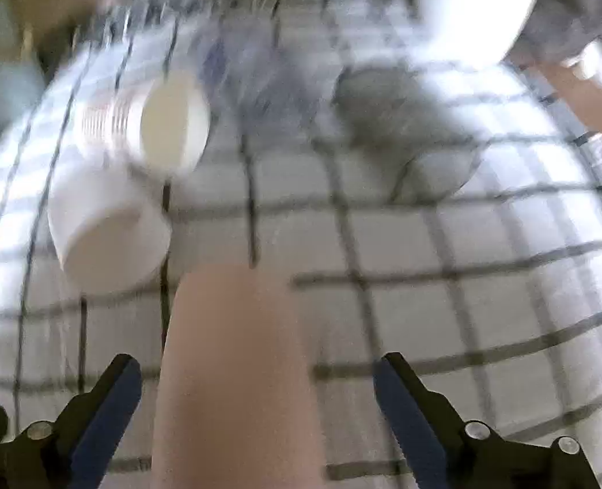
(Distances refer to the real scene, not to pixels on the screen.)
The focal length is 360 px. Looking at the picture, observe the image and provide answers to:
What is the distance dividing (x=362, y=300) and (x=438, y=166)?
0.121 metres

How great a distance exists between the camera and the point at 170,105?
0.214 metres

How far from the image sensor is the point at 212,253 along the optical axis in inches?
8.56

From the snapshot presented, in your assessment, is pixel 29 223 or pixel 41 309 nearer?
pixel 41 309

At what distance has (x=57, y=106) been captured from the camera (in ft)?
1.046

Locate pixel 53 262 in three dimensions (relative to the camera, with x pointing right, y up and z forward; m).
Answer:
(-0.184, -0.011, 0.219)

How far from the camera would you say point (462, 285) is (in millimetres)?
201

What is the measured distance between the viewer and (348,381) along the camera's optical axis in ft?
0.583

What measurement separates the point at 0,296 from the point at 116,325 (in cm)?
12.4

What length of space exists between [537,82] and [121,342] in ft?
1.493

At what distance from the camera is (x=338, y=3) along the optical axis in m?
0.382

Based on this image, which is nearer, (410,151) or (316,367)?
(316,367)

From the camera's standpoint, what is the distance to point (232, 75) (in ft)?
0.719

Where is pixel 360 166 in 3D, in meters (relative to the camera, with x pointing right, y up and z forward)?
(0.043, 0.055, 0.246)

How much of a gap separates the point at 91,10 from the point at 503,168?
1.777 feet

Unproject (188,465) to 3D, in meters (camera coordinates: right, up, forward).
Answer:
(-0.037, -0.077, 0.101)

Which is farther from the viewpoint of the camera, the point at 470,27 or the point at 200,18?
the point at 200,18

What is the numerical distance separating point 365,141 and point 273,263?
12.0cm

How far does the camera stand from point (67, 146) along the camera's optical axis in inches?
11.02

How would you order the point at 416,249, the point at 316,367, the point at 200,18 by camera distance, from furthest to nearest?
the point at 200,18
the point at 416,249
the point at 316,367

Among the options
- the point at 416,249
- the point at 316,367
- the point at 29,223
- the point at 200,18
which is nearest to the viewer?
the point at 316,367

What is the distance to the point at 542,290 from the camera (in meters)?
0.196

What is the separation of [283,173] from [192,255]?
0.277 ft
